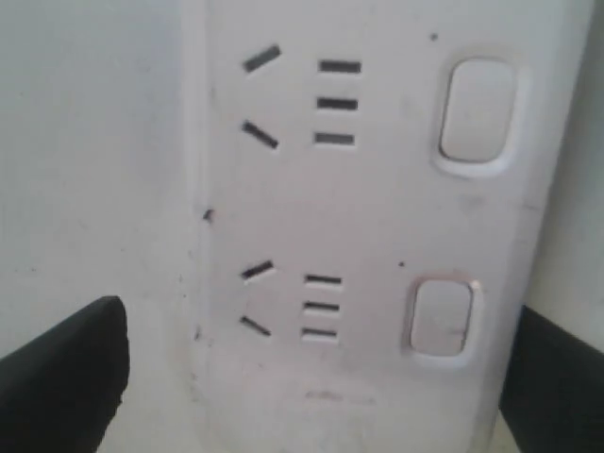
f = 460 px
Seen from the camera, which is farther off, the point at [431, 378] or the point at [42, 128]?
The point at [42, 128].

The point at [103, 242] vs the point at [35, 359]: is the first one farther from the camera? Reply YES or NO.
YES.

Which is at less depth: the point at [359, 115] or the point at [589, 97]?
The point at [359, 115].

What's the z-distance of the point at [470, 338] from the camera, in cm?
Roughly 9.9 cm.

